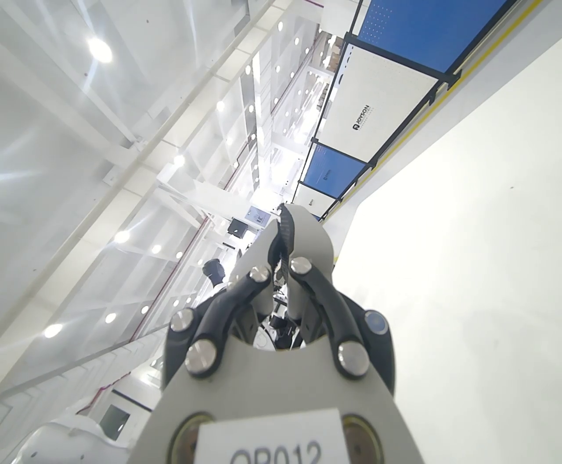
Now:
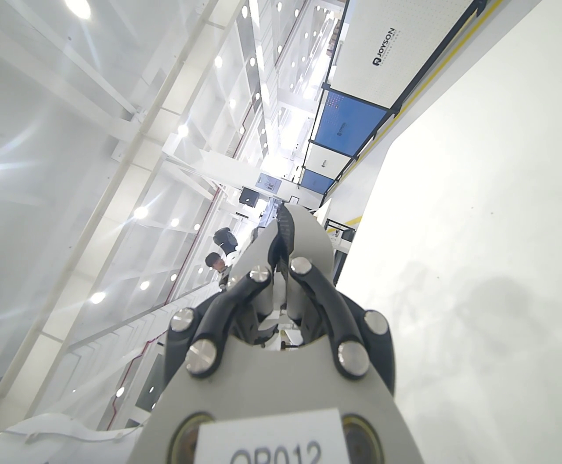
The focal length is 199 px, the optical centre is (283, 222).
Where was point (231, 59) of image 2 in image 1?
[232, 104]
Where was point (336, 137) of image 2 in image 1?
[322, 181]
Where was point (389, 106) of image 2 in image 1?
[367, 161]
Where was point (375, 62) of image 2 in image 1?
[354, 127]
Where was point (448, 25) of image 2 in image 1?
[410, 108]
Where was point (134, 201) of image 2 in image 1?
[118, 225]
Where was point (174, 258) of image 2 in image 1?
[148, 286]
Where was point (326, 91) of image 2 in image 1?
[315, 144]
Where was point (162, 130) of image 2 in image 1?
[159, 159]
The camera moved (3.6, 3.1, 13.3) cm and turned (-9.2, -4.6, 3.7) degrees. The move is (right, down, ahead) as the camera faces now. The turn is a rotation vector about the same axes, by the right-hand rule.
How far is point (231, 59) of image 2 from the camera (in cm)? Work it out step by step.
In image 1: (232, 104)
Lens distortion: small
Corrected for the turn = (232, 104) rotated by (9.2, 4.6, -3.7) degrees = (235, 62)
Parallax in x = 235 - 231 = 4 px, too small to triangulate
Depth ≈ 460.6 cm
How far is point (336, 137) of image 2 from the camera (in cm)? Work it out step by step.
In image 1: (322, 181)
Lens distortion: small
Corrected for the turn = (322, 181) rotated by (9.2, 4.6, -3.7) degrees = (337, 142)
Parallax in y = 142 - 137 = 5 px, too small to triangulate
Depth ≈ 367.2 cm
